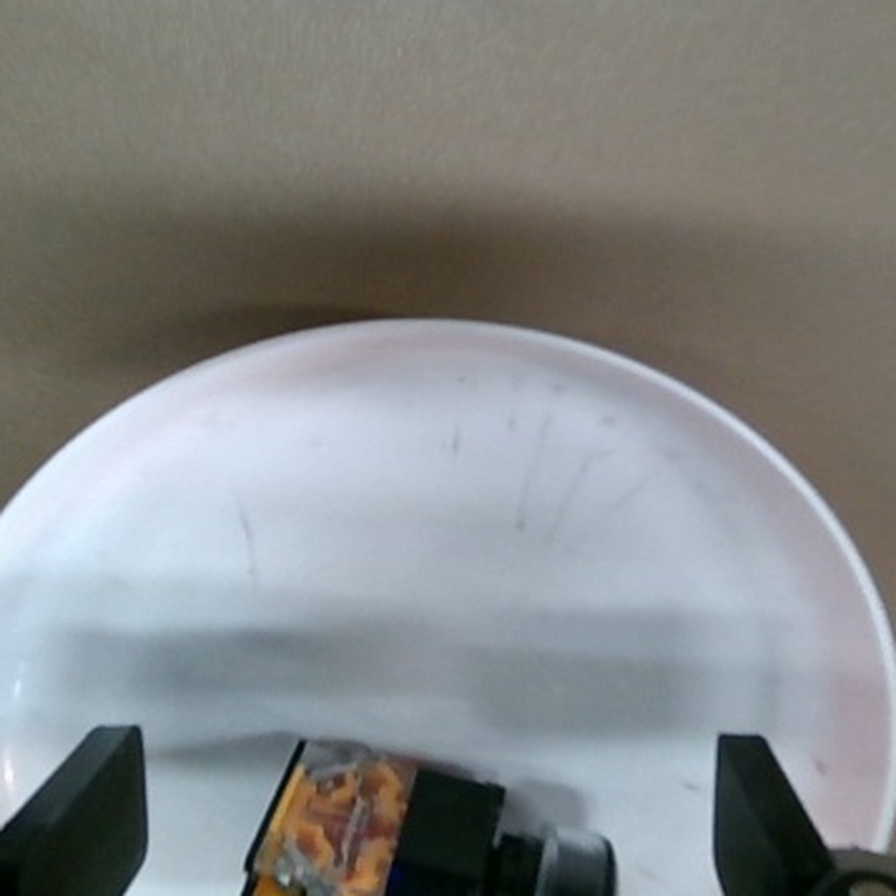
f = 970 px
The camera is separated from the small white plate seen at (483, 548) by 190mm.
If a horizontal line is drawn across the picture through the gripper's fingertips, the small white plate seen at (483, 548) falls above it.
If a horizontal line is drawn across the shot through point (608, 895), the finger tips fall above it.
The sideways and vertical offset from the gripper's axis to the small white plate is 7mm to the right and 28mm up.
